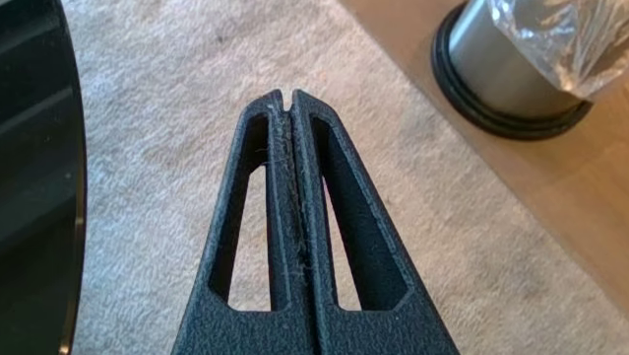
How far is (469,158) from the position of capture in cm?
87.9

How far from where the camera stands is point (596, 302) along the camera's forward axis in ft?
2.719

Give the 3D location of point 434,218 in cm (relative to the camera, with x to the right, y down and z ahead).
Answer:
(14.8, 5.2, 83.9)

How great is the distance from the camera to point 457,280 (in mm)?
811

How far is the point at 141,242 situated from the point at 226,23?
0.341 meters

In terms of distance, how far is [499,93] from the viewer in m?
0.867

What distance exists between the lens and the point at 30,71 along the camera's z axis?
34.3cm

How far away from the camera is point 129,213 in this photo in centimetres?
77.7

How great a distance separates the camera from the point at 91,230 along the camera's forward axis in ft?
2.494

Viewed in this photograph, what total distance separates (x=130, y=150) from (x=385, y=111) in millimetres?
345

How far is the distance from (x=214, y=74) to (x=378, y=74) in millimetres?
229

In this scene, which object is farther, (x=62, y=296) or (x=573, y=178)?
(x=573, y=178)

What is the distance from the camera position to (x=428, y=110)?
0.899 metres

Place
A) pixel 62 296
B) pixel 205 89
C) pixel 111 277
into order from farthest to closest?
1. pixel 205 89
2. pixel 111 277
3. pixel 62 296

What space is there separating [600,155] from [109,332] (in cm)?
67.9

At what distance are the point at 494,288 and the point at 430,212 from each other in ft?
0.383

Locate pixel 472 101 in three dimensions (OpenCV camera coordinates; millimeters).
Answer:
(210, -103, 896)

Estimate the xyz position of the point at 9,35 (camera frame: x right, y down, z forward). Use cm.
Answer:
(-17.6, -8.2, 34.9)

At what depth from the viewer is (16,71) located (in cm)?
34.2

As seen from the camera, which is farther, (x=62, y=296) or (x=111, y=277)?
(x=111, y=277)

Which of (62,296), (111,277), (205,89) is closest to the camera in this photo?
(62,296)

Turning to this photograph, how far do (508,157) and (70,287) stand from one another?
2.302 ft

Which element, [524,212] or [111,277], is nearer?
[111,277]
